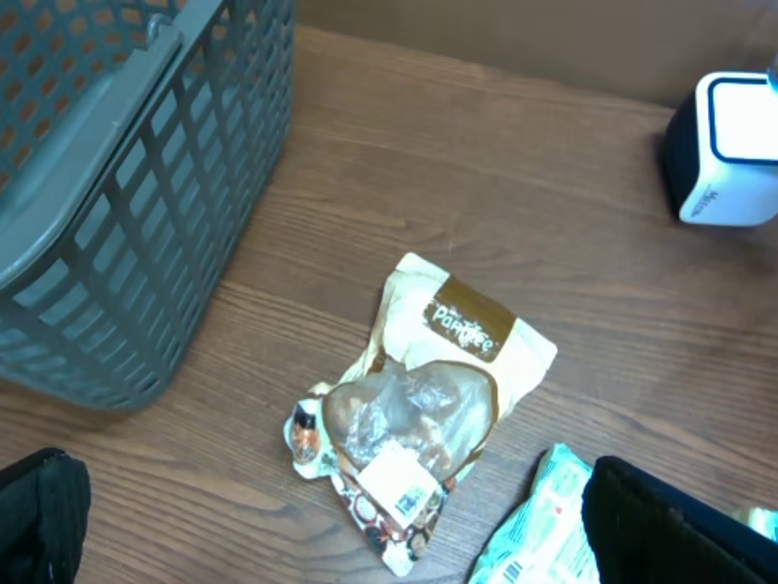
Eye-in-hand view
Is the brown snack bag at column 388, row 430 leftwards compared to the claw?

No

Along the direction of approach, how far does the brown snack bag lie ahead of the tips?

~0.235 m

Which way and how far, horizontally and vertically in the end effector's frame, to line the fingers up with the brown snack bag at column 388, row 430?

Right by 0.042 m and down by 0.190 m

